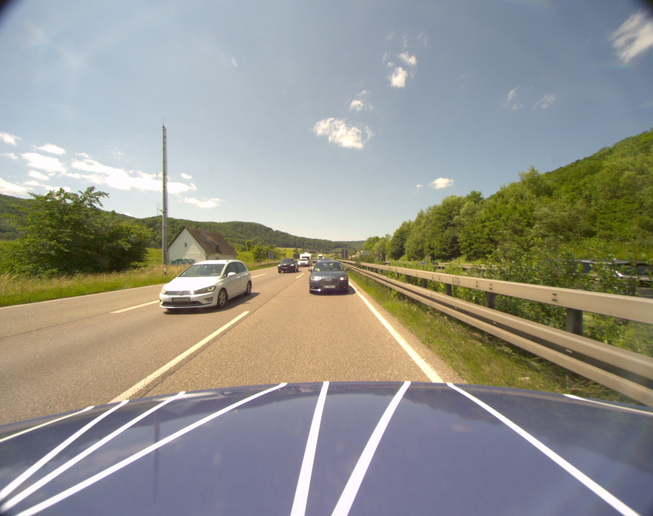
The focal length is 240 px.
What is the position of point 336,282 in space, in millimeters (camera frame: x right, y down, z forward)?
(403, 972, 9528)

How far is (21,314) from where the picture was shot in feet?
27.1

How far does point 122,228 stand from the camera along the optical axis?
24.3 meters

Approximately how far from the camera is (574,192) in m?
28.1

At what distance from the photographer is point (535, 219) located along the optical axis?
28.9m

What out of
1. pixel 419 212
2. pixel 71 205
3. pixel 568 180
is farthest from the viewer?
pixel 419 212

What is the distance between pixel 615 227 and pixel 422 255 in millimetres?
41375

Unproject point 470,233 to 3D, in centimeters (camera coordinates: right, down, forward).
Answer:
(2421, -405, 4021)

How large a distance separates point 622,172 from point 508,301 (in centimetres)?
3395

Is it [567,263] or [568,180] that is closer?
[567,263]

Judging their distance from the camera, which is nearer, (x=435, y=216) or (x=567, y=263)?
(x=567, y=263)

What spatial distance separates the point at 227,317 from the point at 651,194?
3317 centimetres

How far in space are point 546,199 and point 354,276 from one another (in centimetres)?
2684

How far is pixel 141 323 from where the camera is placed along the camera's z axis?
21.6 feet

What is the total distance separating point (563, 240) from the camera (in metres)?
25.2

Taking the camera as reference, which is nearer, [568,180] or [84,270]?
[84,270]

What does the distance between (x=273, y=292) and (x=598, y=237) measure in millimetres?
30059

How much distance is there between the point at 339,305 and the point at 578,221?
3120 centimetres

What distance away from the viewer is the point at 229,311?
25.3 ft

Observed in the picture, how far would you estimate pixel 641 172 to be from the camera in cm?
2274

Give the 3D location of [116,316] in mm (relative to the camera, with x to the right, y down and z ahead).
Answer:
(-6497, 1828, 7412)

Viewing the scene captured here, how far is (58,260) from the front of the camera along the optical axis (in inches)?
785

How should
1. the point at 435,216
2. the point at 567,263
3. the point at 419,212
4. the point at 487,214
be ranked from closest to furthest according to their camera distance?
the point at 567,263, the point at 487,214, the point at 435,216, the point at 419,212
